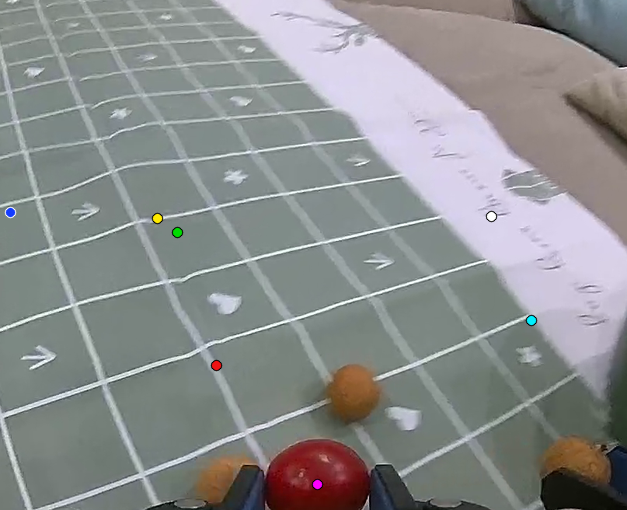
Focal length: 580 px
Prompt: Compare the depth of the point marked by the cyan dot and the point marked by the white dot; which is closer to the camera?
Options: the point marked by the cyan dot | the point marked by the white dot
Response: the point marked by the cyan dot

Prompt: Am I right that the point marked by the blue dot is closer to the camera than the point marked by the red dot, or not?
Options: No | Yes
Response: No

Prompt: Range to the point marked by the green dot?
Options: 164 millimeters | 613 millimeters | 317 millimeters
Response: 317 millimeters

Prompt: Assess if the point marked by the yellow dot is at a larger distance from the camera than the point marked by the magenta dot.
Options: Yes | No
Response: Yes

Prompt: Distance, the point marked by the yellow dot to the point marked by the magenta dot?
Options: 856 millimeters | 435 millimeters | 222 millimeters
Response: 222 millimeters

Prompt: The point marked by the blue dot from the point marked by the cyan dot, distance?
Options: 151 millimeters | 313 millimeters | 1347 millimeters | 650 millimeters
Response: 313 millimeters

